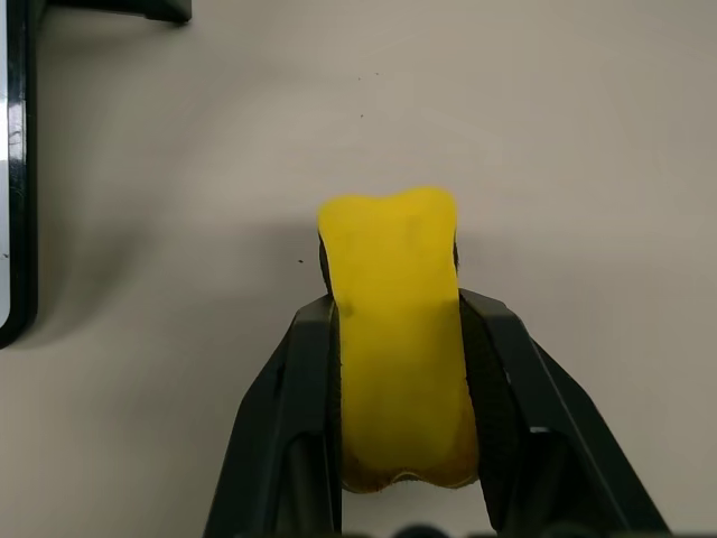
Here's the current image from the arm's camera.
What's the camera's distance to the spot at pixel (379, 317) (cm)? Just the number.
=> 9.0
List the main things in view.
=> yellow object, black gripper fingers, black-framed item, pale surface
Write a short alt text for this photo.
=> A black gripper holds a yellow object with a wavy top edge above a plain pale surface.
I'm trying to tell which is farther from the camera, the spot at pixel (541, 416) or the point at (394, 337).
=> point at (394, 337)
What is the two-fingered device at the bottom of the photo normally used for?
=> gripping and picking up objects
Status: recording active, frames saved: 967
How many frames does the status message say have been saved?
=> The status message says 967 frames have been saved.
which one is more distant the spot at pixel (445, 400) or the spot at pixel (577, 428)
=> spot at pixel (445, 400)
